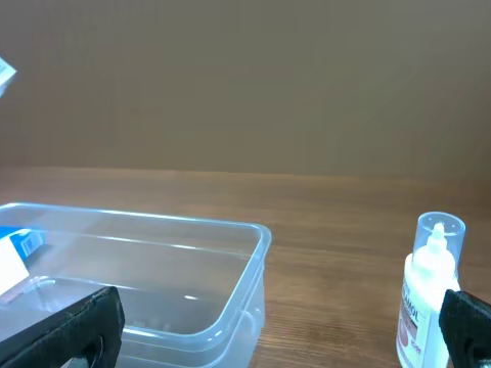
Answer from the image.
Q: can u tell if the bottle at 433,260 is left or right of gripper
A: right
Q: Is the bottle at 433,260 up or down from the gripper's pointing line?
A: down
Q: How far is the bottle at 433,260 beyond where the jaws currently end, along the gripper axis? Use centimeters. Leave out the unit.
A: 11
